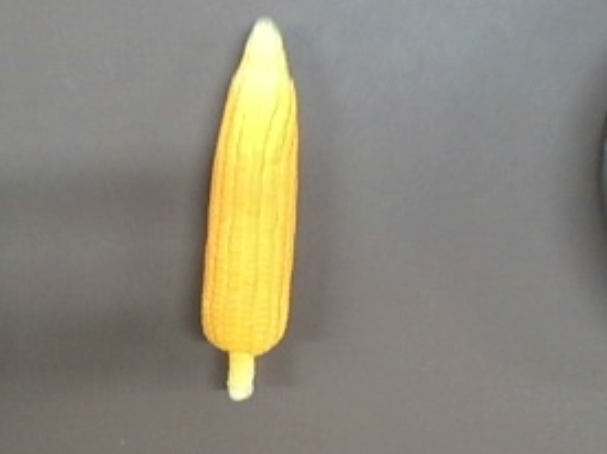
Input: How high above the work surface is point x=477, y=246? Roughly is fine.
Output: 0 in
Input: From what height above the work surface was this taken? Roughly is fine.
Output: 19 in
